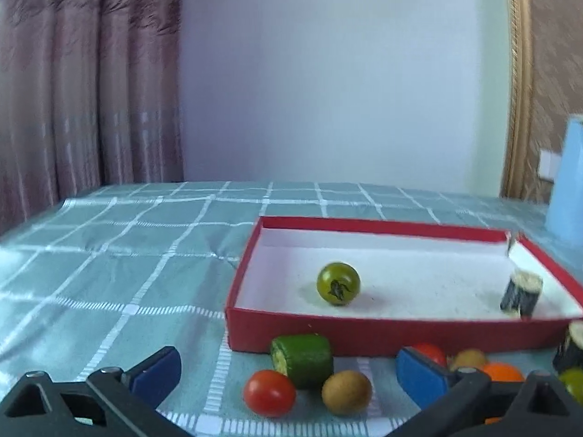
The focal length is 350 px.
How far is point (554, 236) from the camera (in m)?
0.479
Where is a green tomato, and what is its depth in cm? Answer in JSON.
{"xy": [338, 283], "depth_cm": 26.1}
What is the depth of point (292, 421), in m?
0.170
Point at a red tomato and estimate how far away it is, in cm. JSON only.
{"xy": [269, 392], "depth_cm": 16.8}
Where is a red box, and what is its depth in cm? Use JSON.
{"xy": [410, 332], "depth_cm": 20.3}
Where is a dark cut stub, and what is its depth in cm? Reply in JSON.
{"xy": [520, 292], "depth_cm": 24.7}
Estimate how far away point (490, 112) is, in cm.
93.9
